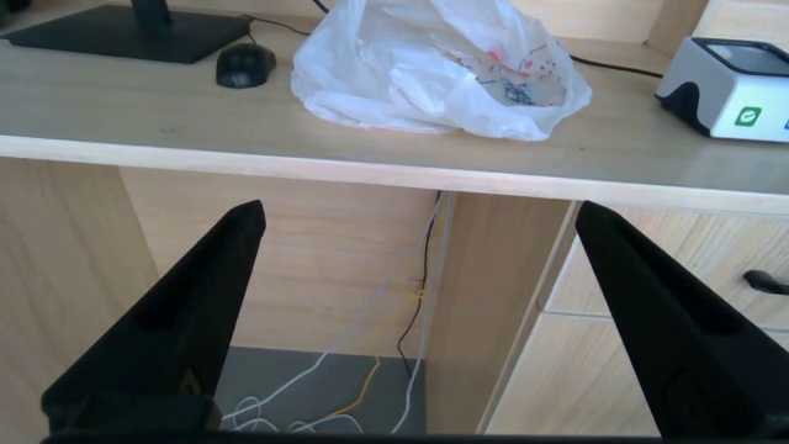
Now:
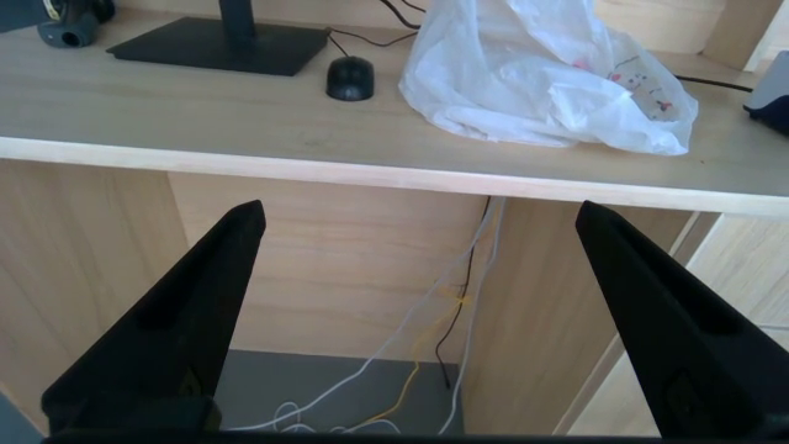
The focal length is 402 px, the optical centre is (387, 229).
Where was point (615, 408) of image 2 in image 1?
[528, 404]
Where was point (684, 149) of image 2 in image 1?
[545, 135]
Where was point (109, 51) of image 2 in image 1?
[4, 37]
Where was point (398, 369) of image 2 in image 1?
[360, 364]
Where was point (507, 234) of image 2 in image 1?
[454, 228]
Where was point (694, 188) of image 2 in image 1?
[557, 174]
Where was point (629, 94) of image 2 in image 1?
[476, 76]
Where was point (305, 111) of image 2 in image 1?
[183, 98]
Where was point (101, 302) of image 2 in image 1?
[36, 294]
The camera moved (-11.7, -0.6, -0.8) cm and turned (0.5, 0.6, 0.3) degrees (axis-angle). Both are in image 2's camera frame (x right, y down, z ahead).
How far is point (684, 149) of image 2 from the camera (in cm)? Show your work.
Same point in image 1: (545, 135)
Lens distortion: small
With the camera's turn undone = (545, 135) rotated by (-0.5, -0.6, -0.3) degrees = (539, 138)
Disparity in x = 539 − 684 = -145 px
Pixels from centre = 539 − 387 = 152 px
Depth = (focal length × move right − pixels from centre × move ahead) ÷ disparity = (402 × (-11.7) − 152 × (-0.8)) ÷ (-145) = (-4703.4 − (-121.6)) ÷ (-145) = -4581.8 ÷ (-145) = 31.6 cm
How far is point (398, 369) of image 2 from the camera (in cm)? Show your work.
Same point in image 1: (360, 364)
Lens distortion: small
With the camera's turn undone = (360, 364) rotated by (-0.5, -0.6, -0.3) degrees = (356, 368)
Disparity in x = 356 − 398 = -42 px
Pixels from centre = 356 − 387 = -31 px
Depth = (focal length × move right − pixels from centre × move ahead) ÷ disparity = (402 × (-11.7) − (-31) × (-0.8)) ÷ (-42) = (-4703.4 − 24.8) ÷ (-42) = -4728.2 ÷ (-42) = 112.6 cm
